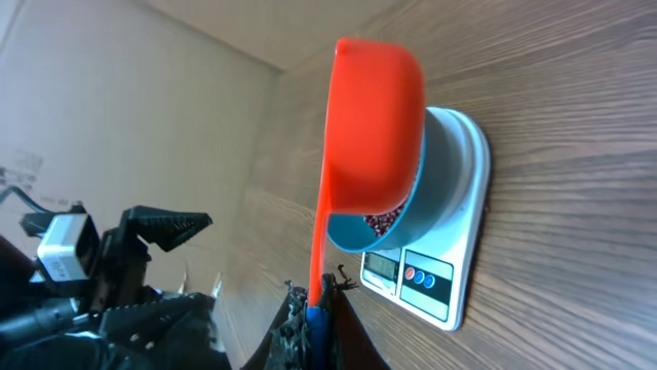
Next, the distance between the point at (98, 165) and the scoop located at (375, 134). Reply in plain English.
roughly 1025 mm
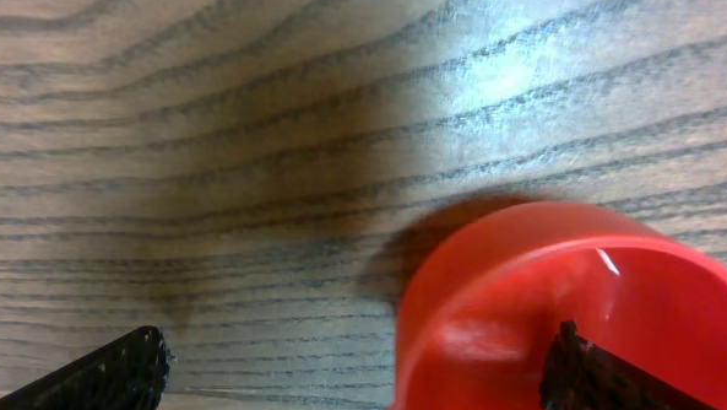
Next, the distance between the point at (137, 95) and the red scoop located at (506, 308). Reply in plain English.
roughly 102 mm
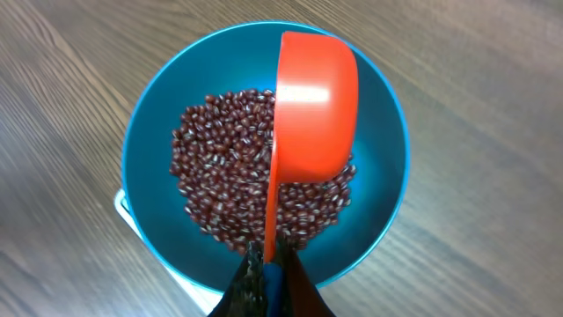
Next, the distance between the point at (521, 22) and the orange-red scoop located at (317, 106). Reply in plain English.
roughly 324 mm
